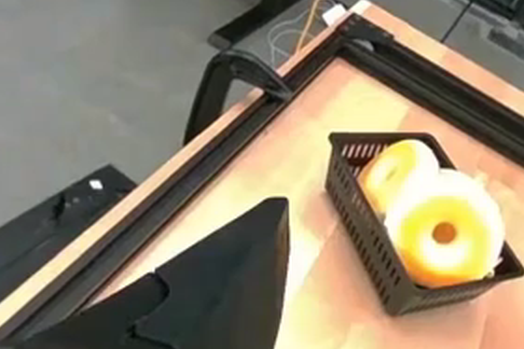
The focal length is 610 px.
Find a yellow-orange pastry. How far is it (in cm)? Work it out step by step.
Pixel: (446, 228)
Endpoints: (423, 181), (473, 279)
Apparent span = √((473 - 423)² + (279 - 181)²) = 110 px
True span ≈ 7.9 cm
Distance = focal length · true span / apparent span = 610 · 7.9 / 110 = 43.8 cm
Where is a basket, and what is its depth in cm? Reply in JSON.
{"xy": [405, 297], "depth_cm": 42.9}
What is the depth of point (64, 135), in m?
1.616
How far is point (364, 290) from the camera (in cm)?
45.8
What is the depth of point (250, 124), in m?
0.536
